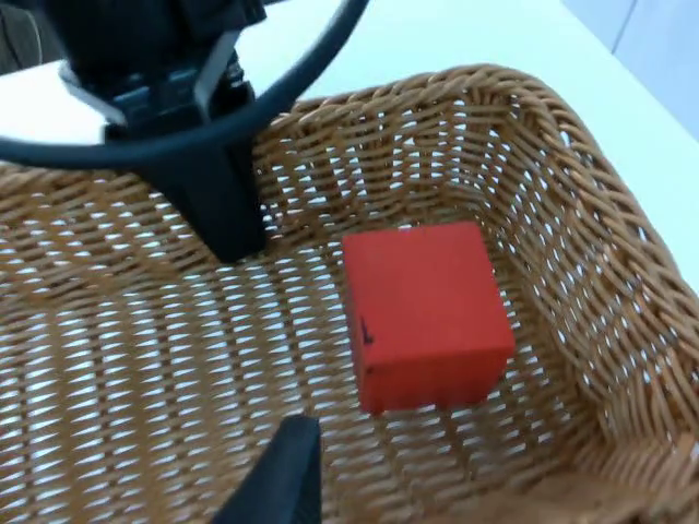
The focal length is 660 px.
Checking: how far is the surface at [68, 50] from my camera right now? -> 211 mm
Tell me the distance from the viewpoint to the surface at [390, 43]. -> 708 mm
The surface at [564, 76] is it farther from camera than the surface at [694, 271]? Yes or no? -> yes
